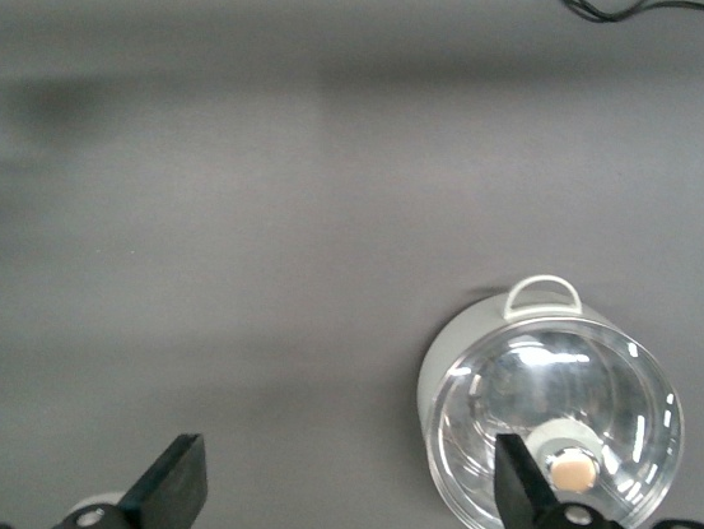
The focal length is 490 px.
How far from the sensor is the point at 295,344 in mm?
598

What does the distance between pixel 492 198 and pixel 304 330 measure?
0.27 m

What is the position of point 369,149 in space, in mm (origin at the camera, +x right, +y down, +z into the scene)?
(21, -130, 563)

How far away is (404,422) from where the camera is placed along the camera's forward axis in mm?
599

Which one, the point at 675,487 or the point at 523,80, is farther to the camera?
the point at 675,487

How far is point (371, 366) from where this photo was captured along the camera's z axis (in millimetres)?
594

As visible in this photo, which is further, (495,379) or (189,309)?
(189,309)

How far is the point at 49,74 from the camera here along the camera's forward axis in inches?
22.96

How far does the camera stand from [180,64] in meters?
0.57

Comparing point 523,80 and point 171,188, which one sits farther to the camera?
point 171,188

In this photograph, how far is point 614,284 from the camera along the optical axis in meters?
0.56

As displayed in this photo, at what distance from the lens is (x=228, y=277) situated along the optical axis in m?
0.59

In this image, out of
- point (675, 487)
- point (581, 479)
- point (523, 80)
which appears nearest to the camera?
point (581, 479)

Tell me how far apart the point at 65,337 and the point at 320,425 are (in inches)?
13.19

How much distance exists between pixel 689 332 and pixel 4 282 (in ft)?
2.72

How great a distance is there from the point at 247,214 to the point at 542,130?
1.147ft

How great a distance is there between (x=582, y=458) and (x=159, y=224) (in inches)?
20.00

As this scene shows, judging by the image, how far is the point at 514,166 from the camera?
21.70 inches

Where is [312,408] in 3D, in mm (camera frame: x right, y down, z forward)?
(-48, 178, 606)

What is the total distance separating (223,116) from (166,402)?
0.35m

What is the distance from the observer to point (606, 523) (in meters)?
0.10

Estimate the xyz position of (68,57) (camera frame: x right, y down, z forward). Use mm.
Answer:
(-325, -236, 579)

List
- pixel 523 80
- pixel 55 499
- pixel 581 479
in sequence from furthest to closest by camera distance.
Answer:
pixel 55 499 > pixel 523 80 > pixel 581 479
